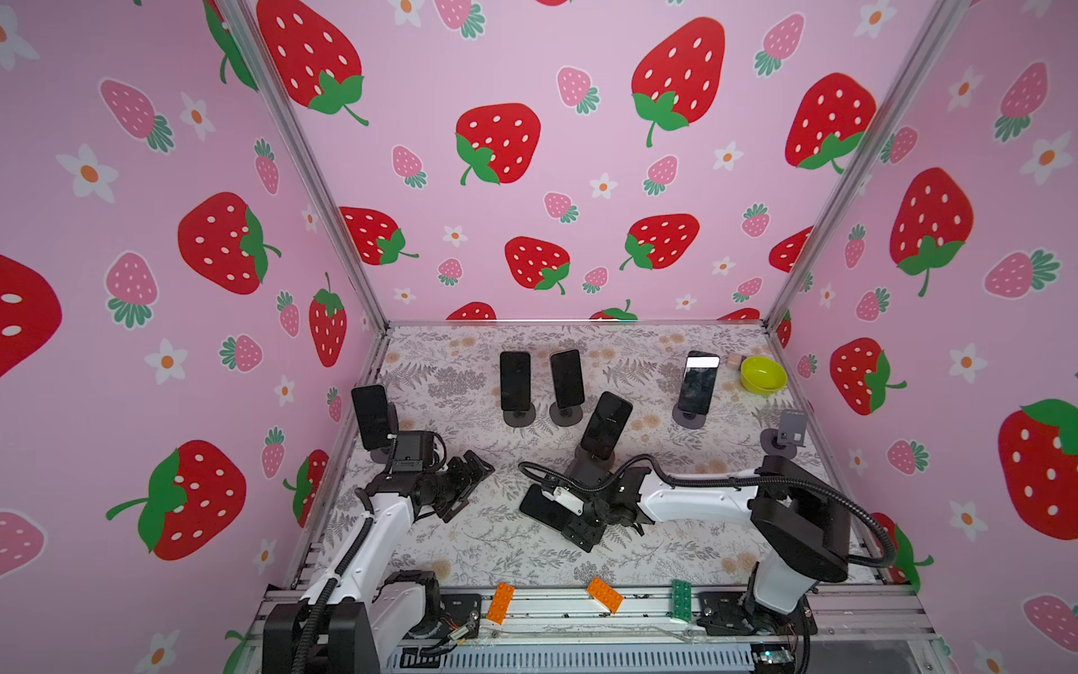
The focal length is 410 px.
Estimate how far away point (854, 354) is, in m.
0.93
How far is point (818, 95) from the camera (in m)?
0.81
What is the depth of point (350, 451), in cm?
98.9
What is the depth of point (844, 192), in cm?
92.9
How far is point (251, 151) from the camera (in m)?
0.75
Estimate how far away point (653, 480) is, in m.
0.61
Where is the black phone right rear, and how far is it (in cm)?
(700, 372), 95.8 cm
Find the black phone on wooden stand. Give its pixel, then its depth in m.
(602, 432), 1.022 m
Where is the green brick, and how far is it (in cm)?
(681, 591), 76.8 cm
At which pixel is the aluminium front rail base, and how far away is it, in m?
(478, 627), 0.735 m
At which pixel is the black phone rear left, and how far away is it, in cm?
(516, 372), 95.5 cm
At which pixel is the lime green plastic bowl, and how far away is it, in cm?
(762, 375), 110.4 cm
